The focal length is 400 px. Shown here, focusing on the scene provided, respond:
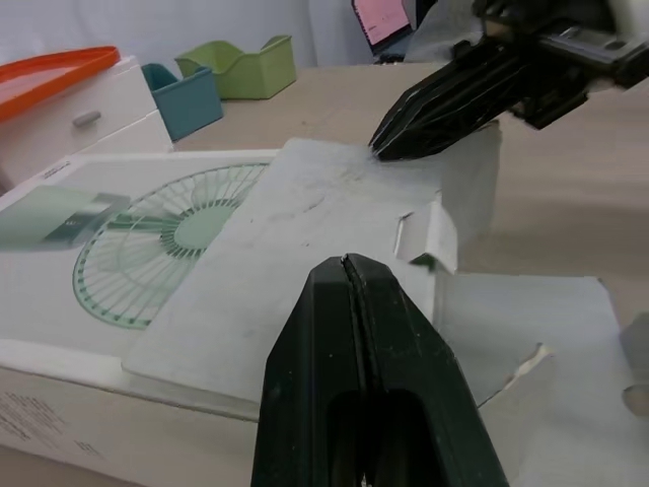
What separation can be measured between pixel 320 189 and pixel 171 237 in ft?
0.215

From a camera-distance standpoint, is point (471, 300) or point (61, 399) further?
point (471, 300)

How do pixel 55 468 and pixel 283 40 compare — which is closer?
pixel 55 468

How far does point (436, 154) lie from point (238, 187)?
0.091 metres

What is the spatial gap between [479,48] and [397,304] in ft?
0.449

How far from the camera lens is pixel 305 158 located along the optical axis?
0.601 feet

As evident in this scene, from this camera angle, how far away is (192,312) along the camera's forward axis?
0.393ft

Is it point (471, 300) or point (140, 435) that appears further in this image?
point (471, 300)

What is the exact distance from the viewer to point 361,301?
0.071 meters

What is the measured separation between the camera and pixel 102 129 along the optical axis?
1.333 ft

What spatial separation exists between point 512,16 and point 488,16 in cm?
1.1

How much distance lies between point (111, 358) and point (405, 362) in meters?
0.099

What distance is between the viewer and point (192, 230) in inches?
6.64

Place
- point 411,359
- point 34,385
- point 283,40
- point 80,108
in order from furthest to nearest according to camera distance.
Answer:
point 283,40
point 80,108
point 34,385
point 411,359

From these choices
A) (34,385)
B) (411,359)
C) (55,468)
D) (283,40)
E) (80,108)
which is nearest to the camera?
(411,359)

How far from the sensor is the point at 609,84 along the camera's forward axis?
12.7 cm

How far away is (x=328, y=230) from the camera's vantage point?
14.5 centimetres

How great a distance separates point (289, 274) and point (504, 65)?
11.7 centimetres

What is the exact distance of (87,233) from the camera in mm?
183

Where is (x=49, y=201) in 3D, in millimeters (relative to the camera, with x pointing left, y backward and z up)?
(154, -220, 22)

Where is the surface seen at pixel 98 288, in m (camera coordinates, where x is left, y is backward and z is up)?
(0.086, -0.149, -0.018)

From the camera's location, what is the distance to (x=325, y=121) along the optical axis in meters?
0.464

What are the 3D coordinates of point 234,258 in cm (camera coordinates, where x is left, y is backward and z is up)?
(3.1, -13.8, -0.6)
